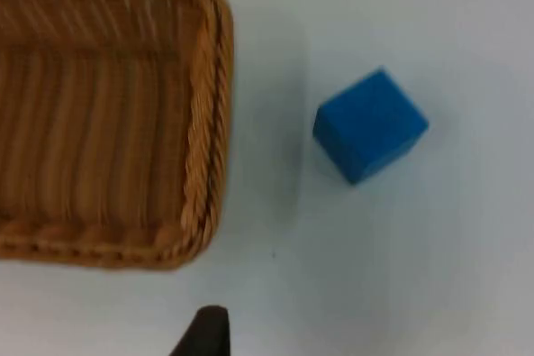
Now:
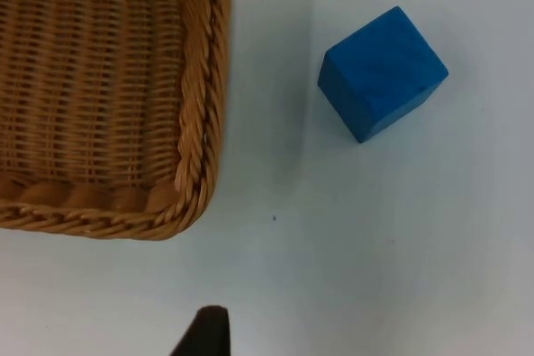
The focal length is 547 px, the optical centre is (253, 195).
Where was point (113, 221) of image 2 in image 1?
[124, 254]
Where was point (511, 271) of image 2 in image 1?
[500, 306]
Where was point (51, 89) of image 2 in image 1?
[69, 141]
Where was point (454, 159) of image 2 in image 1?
[440, 201]
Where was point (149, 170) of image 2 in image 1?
[156, 211]
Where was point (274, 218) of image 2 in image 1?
[273, 253]
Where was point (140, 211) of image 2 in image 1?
[149, 246]
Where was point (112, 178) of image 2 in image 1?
[122, 218]
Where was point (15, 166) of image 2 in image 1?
[33, 209]
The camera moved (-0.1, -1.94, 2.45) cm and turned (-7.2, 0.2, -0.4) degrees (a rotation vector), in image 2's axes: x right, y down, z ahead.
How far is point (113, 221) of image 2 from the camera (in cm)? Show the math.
Same point in image 1: (124, 254)
Lens distortion: small
Corrected for the turn = (124, 254) rotated by (7.2, -0.2, 0.4) degrees = (123, 184)
Shift in y = 184 - 221 = -37 px
Pixels from centre = 184 - 195 = -11 px
Depth = (focal length * move down - pixels from centre * move ahead) / shift = (547 * (-1.94) - (-11) * 2.45) / (-37) = (-1061.18 - (-26.95)) / (-37) = -1034.23 / (-37) = 28.0 cm
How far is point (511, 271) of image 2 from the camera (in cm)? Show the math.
Same point in image 1: (500, 306)
Lens distortion: small
Corrected for the turn = (500, 306) rotated by (7.2, -0.2, 0.4) degrees = (493, 237)
Shift in y = 237 - 271 = -34 px
Pixels from centre = 237 - 195 = 42 px
Depth = (focal length * move down - pixels from centre * move ahead) / shift = (547 * (-1.94) - 42 * 2.45) / (-34) = (-1061.18 - 102.9) / (-34) = -1164.08 / (-34) = 34.2 cm
